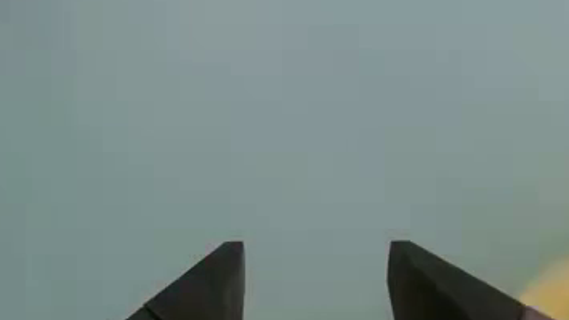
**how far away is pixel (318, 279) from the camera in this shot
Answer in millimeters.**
It's 228 mm away.

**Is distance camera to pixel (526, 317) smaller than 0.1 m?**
yes

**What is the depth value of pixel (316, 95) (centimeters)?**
25.8 cm.

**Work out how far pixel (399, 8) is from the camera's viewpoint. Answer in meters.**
0.261 m.

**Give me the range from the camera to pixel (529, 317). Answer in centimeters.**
It's 7.2 cm away.

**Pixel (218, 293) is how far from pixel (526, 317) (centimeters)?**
That's roughly 4.4 cm.

